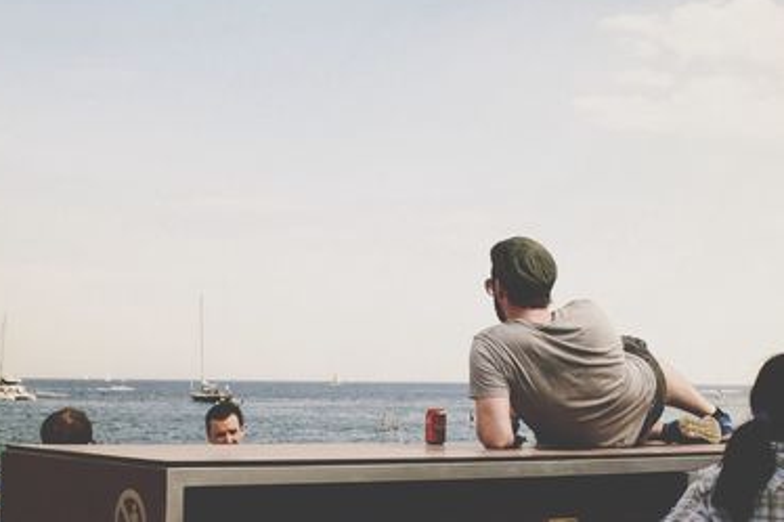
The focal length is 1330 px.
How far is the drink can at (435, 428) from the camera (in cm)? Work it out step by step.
Opposite edges: (435, 407), (434, 445)
Actual size ≈ 11.4 cm
Apparent size = sqrt((435 - 434)^2 + (445 - 407)^2) = 38 px
Depth = focal length * actual size / apparent size = 1330 * 11.4 / 38 = 399.0 cm
